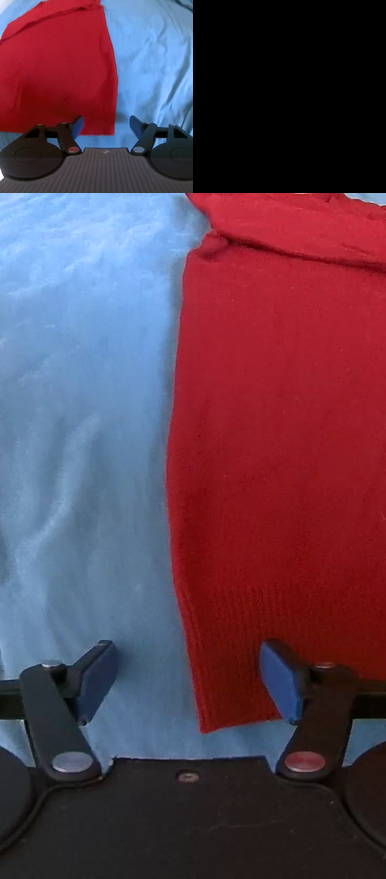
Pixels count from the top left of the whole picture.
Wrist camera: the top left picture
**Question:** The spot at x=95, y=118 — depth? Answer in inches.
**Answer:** around 6.3 inches

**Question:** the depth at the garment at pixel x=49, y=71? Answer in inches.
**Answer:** around 7.6 inches

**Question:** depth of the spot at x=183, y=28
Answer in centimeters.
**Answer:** around 19.4 centimeters

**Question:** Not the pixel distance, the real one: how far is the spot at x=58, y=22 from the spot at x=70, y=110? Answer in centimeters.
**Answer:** around 25.0 centimeters

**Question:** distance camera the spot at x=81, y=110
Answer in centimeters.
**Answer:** around 16.6 centimeters

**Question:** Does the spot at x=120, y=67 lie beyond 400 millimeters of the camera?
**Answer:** no

